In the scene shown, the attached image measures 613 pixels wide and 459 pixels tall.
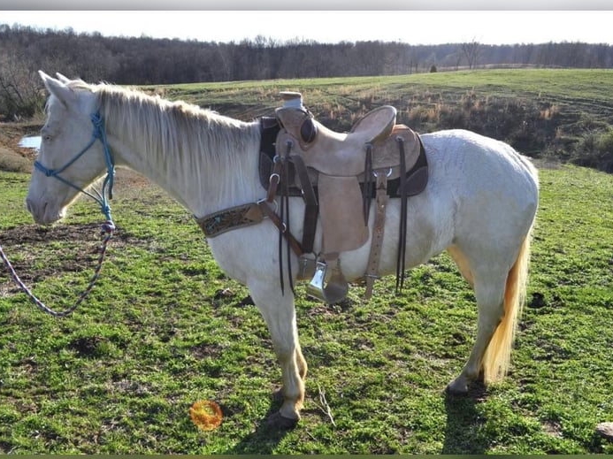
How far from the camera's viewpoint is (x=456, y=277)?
521 cm

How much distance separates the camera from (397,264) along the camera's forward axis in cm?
282

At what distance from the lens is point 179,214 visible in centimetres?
816

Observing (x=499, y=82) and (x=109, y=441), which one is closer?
(x=109, y=441)

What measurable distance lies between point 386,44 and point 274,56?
12.6 meters

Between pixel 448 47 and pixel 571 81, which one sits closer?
pixel 571 81

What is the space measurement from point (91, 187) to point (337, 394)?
2305 mm

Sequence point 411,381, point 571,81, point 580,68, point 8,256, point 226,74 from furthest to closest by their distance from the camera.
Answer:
1. point 226,74
2. point 580,68
3. point 571,81
4. point 8,256
5. point 411,381

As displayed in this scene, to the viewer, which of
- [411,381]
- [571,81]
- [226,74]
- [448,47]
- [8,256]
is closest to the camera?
[411,381]

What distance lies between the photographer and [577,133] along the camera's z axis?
17.2 meters

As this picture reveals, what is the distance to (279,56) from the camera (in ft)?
140

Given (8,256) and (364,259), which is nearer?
(364,259)

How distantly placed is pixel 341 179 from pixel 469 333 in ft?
7.58

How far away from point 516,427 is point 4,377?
12.6ft

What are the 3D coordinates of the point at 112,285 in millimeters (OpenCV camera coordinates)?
(-2259, 651, 5063)

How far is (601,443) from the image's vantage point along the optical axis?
8.84ft

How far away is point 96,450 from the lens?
277cm

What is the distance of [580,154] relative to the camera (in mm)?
15568

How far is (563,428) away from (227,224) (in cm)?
259

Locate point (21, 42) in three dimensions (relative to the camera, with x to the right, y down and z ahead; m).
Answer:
(-14.78, -9.69, 22.68)

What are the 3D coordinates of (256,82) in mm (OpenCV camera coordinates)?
(-3767, -11198, 33020)

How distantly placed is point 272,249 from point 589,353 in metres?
2.97

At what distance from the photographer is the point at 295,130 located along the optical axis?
2.65 m
